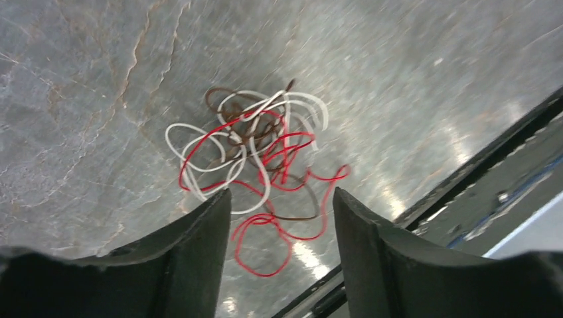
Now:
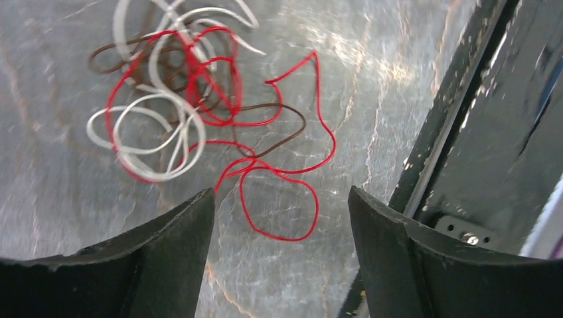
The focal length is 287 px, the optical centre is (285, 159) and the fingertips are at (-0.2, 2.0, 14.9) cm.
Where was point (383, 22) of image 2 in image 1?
[391, 164]
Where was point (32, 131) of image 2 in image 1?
[118, 107]
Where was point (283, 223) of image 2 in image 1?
[254, 258]
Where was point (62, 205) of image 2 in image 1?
[102, 170]
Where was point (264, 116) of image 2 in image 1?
[289, 184]
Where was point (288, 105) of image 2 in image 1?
[308, 183]
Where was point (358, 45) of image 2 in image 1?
[369, 170]
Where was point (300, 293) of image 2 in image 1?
[234, 309]
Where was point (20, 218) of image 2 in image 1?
[58, 163]
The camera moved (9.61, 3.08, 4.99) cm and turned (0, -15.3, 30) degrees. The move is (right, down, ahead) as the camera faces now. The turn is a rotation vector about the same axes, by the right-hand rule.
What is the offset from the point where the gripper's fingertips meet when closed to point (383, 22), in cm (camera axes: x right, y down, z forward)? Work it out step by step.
In image 1: (391, 164)
Lens distortion: small
Corrected for the turn = (391, 164) rotated by (0, 15.3, -30) degrees = (472, 81)
Disparity in x = 472 - 383 = 89 px
Pixels from centre = 472 - 285 = 187 px
Depth = (focal length * move right - pixels from centre * move ahead) / disparity = (287 * 9.61 - 187 * 4.99) / 89 = (2758.07 - 933.13) / 89 = 1824.94 / 89 = 20.5 cm
Right of the camera: about 7.1 cm
Down from the camera: about -10.0 cm
Offset = (right, down, depth) - fingertips = (7.1, -10.0, 20.5) - (-0.2, 2.0, 14.9) = (7.3, -12.0, 5.6) cm
If I closed now, would that point be between the fingertips? no
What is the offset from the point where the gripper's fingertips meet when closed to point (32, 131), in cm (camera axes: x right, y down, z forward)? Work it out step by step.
In image 1: (118, 107)
Lens distortion: small
Corrected for the turn = (118, 107) rotated by (0, 15.3, -30) degrees = (203, 175)
Disparity in x = 203 - 32 = 171 px
Pixels from centre = 203 - 285 = -82 px
Depth = (focal length * move right - pixels from centre * move ahead) / disparity = (287 * 9.61 - (-82) * 4.99) / 171 = (2758.07 - (-409.18)) / 171 = 3167.25 / 171 = 18.5 cm
Right of the camera: about -16.6 cm
Down from the camera: about -1.8 cm
Offset = (right, down, depth) - fingertips = (-16.6, -1.8, 18.5) - (-0.2, 2.0, 14.9) = (-16.4, -3.8, 3.6) cm
If I closed now, would that point be between the fingertips? no
